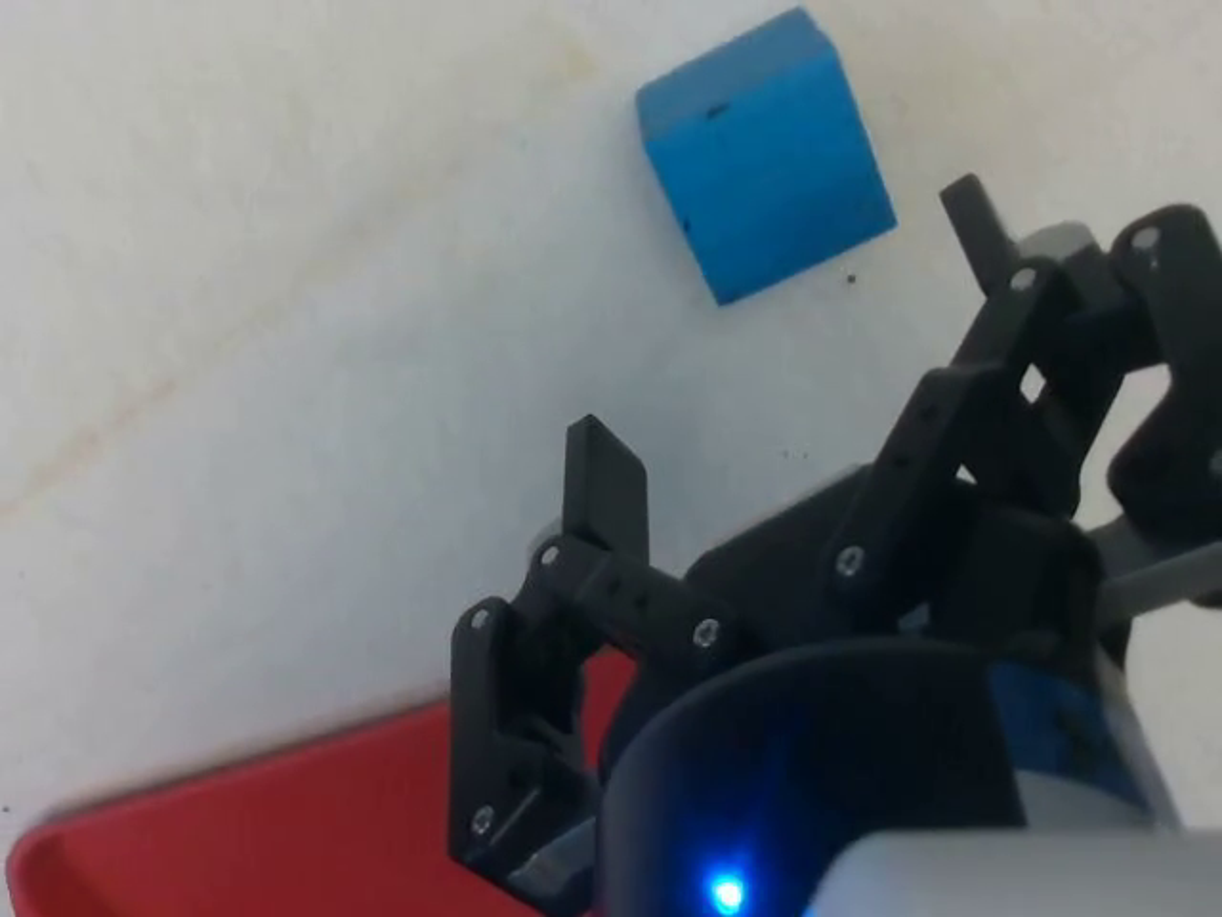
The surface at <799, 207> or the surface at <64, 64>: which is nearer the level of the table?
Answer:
the surface at <64, 64>
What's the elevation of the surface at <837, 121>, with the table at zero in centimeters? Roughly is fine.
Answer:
6 cm
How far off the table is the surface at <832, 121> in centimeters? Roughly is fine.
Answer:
6 cm
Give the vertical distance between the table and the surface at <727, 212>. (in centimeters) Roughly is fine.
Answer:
6 cm
